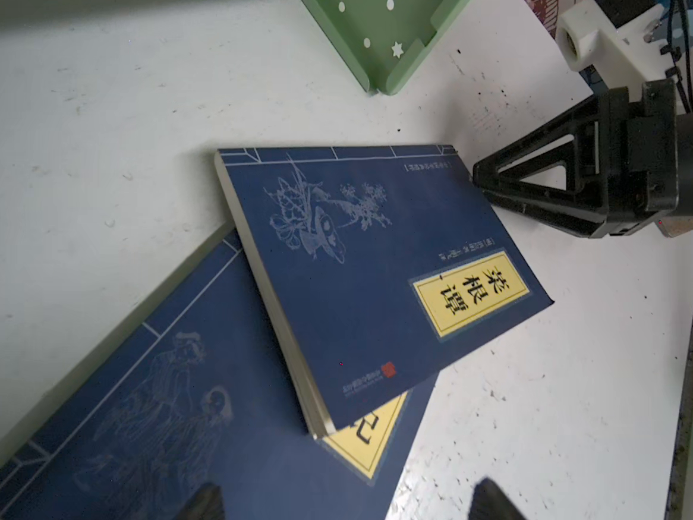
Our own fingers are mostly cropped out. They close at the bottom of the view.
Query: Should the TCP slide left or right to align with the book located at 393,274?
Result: right
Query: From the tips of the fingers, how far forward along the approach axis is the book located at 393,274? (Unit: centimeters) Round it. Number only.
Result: 12
